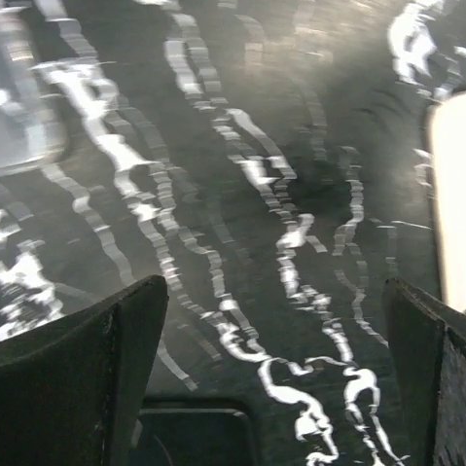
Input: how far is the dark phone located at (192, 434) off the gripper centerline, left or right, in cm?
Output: Approximately 5.9cm to the left.
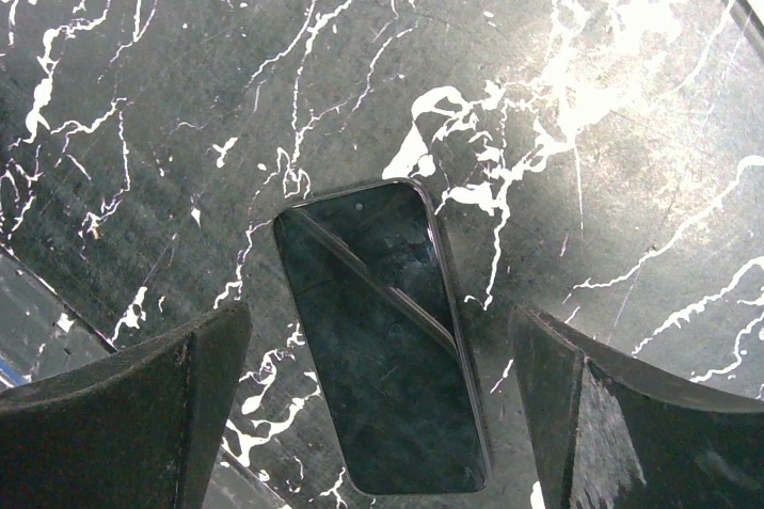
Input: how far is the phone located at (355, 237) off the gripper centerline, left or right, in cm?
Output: Approximately 1.1cm to the left.
